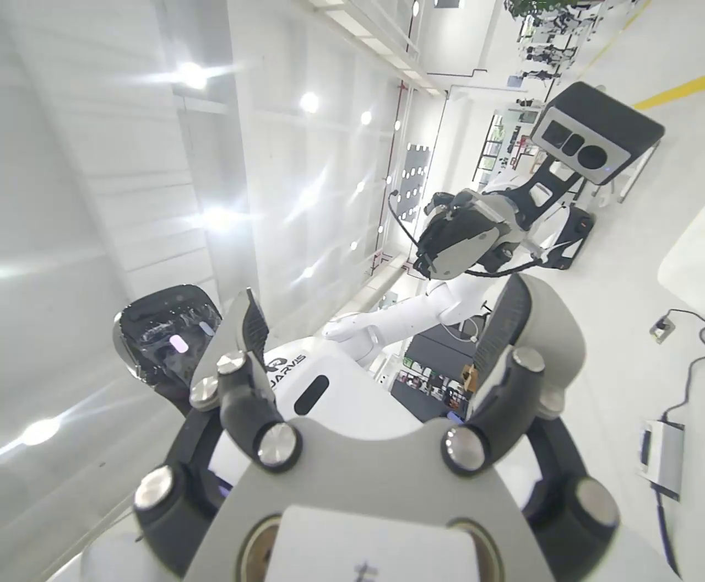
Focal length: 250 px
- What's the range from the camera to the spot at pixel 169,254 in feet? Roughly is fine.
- It's about 13 ft away.
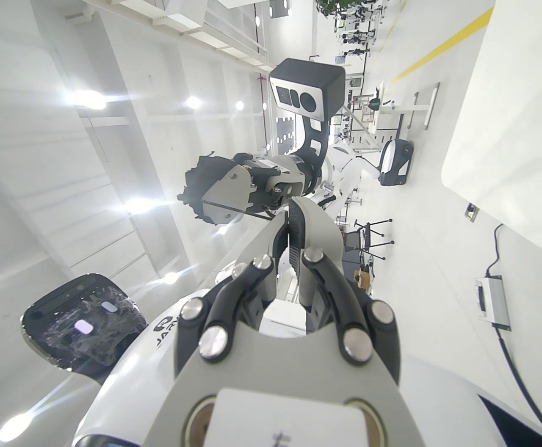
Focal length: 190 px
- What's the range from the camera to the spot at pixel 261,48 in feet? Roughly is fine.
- It's about 24 ft away.
